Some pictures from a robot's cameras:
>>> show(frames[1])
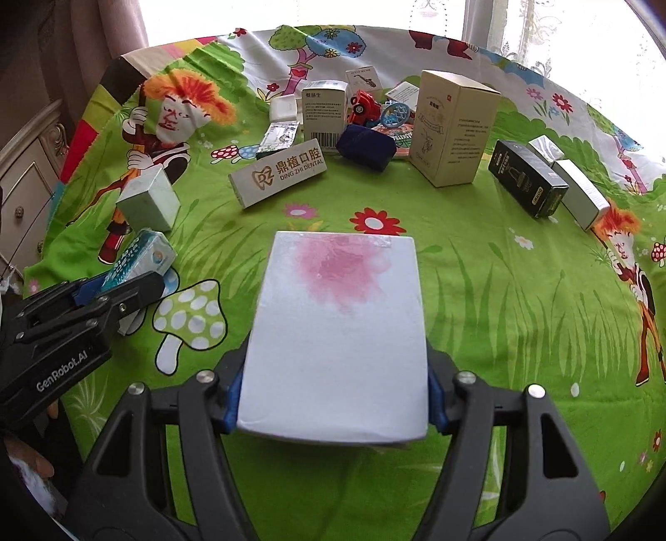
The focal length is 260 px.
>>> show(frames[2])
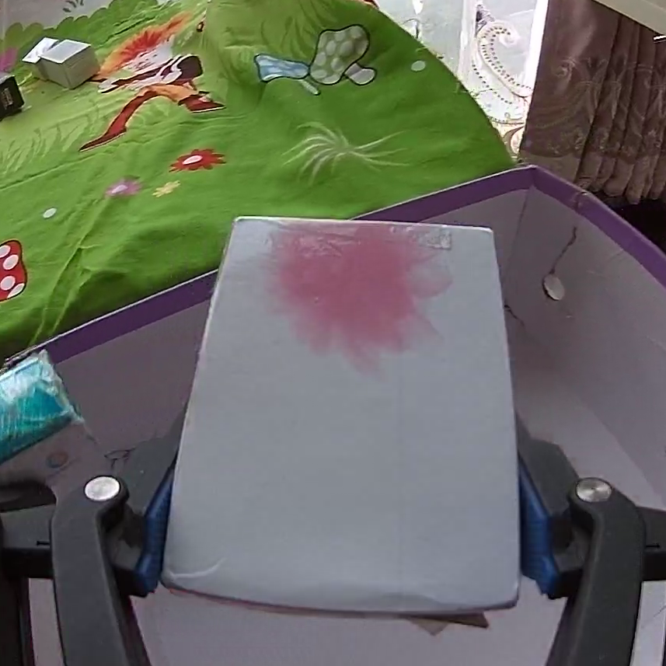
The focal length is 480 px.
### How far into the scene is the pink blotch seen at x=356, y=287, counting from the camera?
~104 mm.

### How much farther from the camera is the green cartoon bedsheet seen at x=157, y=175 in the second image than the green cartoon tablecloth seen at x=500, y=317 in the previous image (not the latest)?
151 mm.

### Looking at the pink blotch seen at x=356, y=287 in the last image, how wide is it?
~34 mm.

